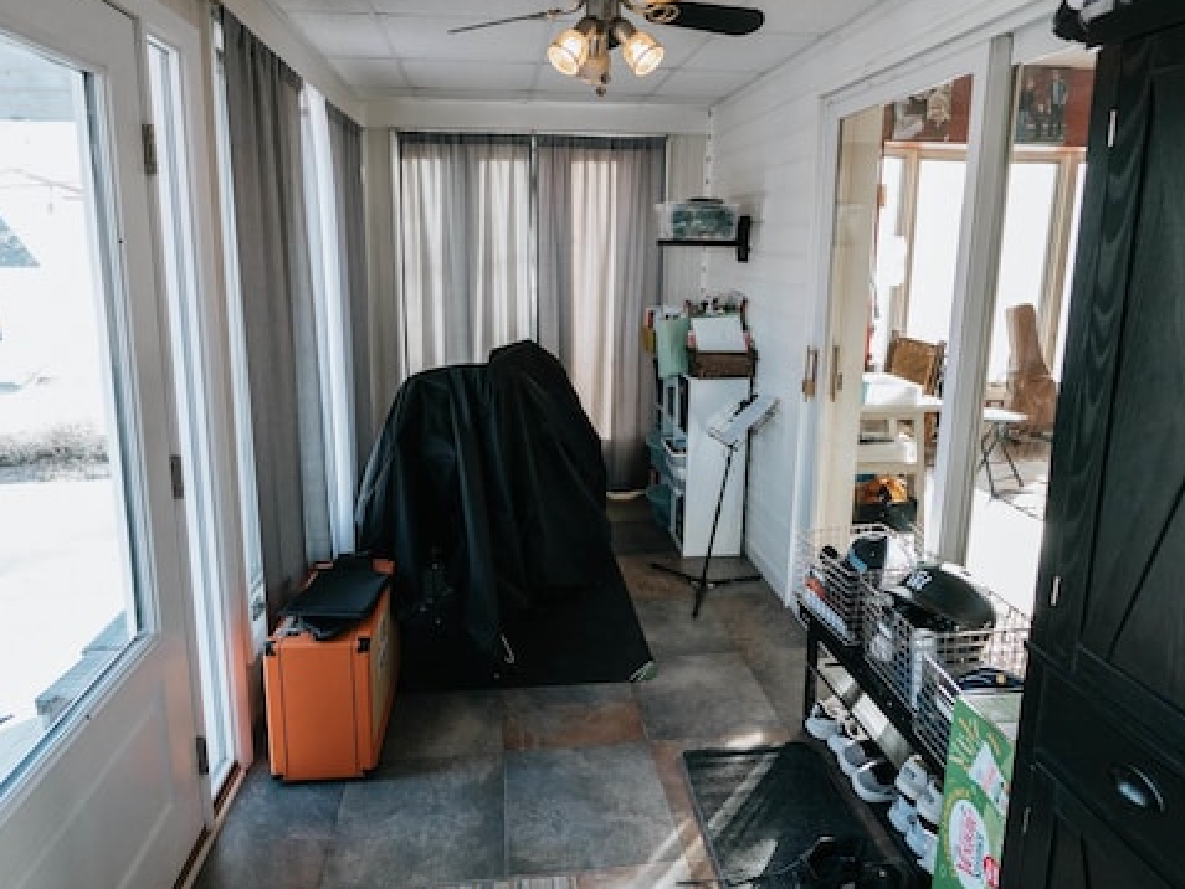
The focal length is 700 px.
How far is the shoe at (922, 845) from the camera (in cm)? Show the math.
Edge pixels: (929, 824), (924, 872)
Actual size parallel to the image plane ≈ 12.5 cm
Size in the image = √((929 - 924)² + (872 - 824)²) = 48 px
Depth = focal length × actual size / size in the image = 700 × 12.5 / 48 = 182.3 cm
